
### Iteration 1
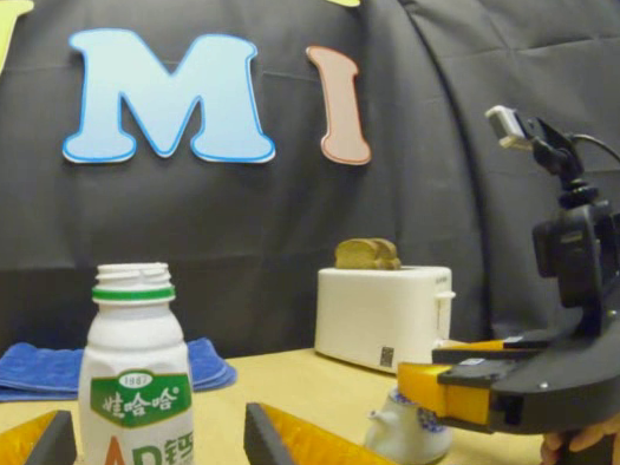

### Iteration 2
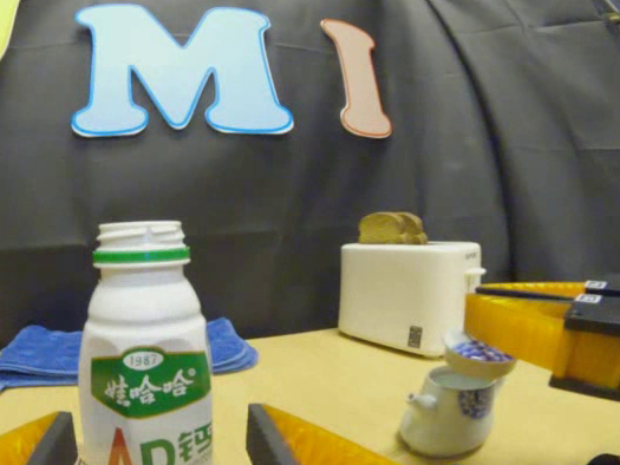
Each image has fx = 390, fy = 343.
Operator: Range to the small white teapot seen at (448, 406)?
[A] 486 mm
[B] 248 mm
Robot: [B]
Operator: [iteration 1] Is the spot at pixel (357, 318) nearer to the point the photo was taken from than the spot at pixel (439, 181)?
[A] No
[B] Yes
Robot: [B]
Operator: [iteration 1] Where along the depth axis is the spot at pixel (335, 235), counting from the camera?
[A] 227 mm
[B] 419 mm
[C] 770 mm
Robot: [C]
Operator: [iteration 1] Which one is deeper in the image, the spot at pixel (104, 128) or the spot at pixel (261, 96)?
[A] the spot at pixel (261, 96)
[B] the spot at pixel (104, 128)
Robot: [A]
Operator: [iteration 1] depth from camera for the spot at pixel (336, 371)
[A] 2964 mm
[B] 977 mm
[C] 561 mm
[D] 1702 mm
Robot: [C]
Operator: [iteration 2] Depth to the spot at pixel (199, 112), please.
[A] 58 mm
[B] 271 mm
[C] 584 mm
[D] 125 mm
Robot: [C]
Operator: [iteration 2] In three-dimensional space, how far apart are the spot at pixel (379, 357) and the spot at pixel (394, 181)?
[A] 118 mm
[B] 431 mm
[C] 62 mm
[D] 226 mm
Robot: [B]
